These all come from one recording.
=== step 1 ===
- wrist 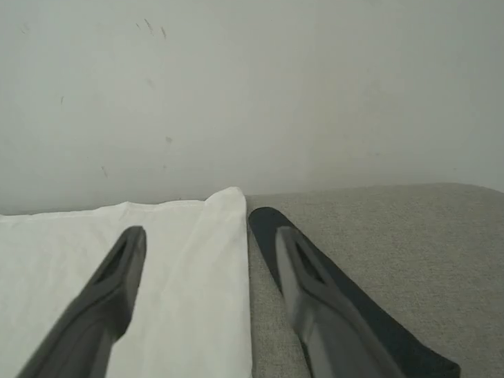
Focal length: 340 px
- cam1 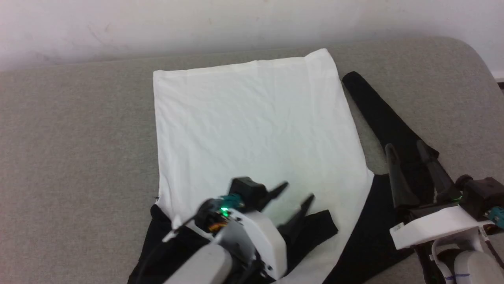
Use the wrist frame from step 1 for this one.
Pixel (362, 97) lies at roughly fifty centimetres from the camera.
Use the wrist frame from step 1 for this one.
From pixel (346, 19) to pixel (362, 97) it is eleven centimetres.
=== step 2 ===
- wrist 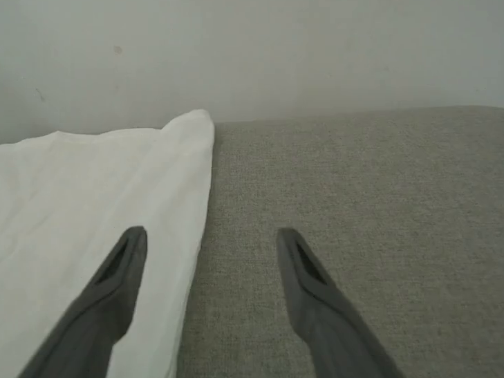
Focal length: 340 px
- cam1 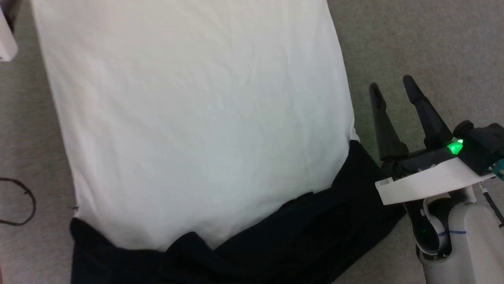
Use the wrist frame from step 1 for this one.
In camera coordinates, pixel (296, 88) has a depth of forty-nine centimetres.
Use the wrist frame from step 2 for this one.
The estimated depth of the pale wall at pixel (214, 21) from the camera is thirty-eight centimetres.
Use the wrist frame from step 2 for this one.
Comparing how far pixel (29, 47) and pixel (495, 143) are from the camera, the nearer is pixel (495, 143).
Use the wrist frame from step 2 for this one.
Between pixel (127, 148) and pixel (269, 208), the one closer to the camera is pixel (269, 208).
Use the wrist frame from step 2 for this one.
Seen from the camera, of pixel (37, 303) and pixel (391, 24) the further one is pixel (391, 24).
